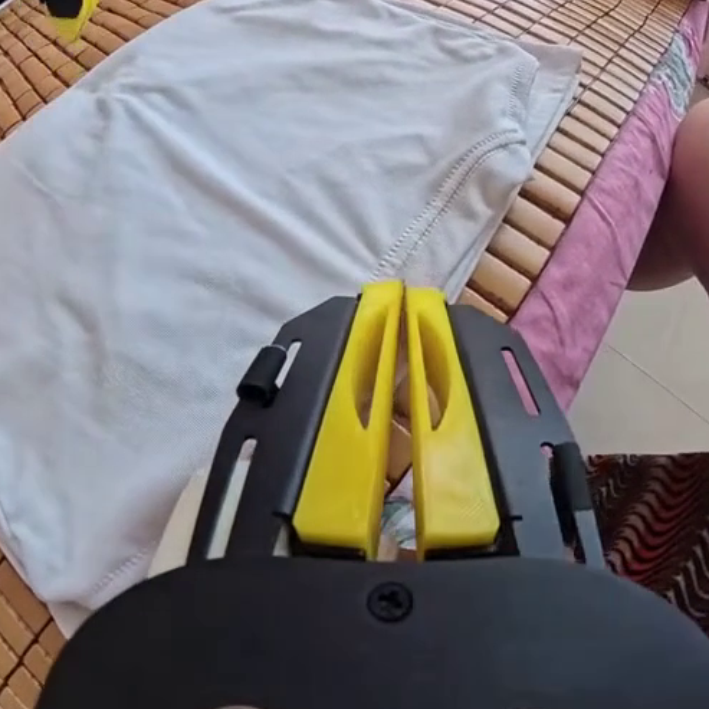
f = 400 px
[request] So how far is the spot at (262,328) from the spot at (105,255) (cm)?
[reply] around 9.0 cm
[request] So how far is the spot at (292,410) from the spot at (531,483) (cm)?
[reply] around 4.9 cm
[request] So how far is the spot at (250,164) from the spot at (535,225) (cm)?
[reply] around 14.8 cm
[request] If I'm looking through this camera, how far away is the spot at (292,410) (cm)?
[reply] around 8.5 cm
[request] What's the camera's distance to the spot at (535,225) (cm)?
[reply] around 18.2 cm
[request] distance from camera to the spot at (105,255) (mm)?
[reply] around 174 mm
